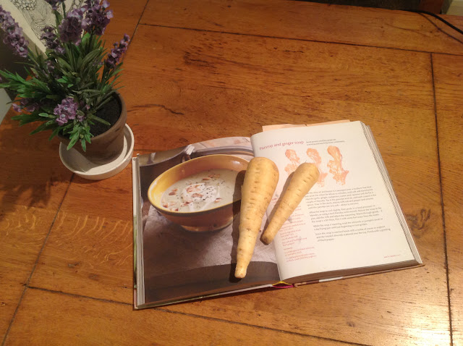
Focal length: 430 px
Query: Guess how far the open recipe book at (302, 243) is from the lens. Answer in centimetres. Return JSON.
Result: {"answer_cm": 61.1}
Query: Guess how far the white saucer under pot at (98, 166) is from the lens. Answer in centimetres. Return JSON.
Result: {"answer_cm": 66.8}
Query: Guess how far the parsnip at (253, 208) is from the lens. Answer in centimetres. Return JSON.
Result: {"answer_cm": 61.4}
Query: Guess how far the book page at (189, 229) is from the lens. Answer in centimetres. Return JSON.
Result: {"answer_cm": 62.9}
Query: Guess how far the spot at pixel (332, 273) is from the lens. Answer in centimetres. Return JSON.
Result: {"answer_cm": 59.9}
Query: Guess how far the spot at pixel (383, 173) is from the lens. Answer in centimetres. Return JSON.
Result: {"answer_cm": 67.0}
